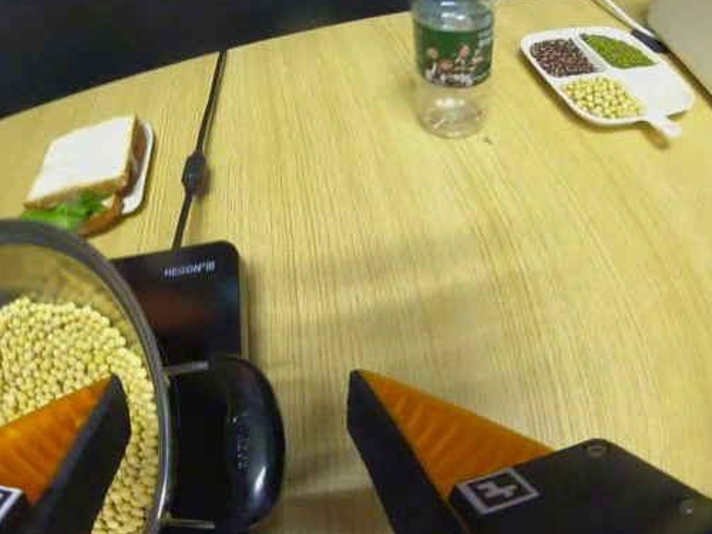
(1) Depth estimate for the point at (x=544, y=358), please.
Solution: Depth: 10.3 inches.
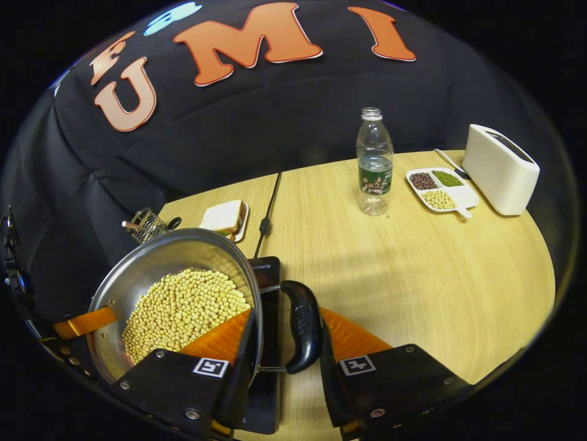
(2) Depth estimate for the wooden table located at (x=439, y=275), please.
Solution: Depth: 9.3 inches.
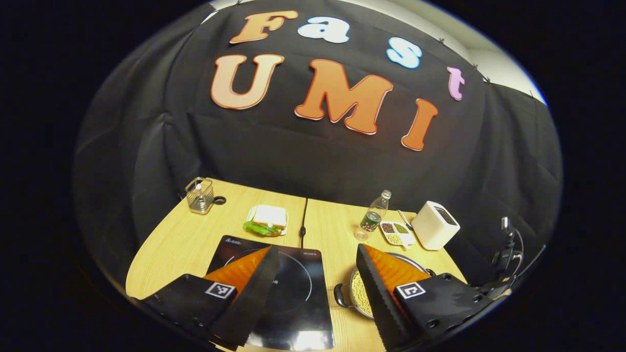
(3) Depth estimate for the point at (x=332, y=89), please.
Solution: Depth: 22.2 inches.
